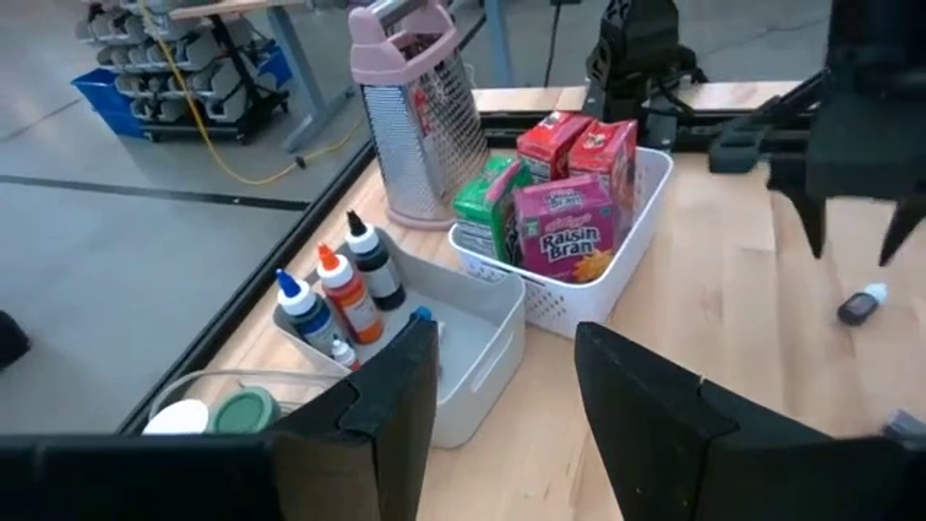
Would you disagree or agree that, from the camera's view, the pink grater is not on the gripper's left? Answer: Disagree.
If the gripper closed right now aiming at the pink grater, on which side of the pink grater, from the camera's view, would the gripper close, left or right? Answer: Right.
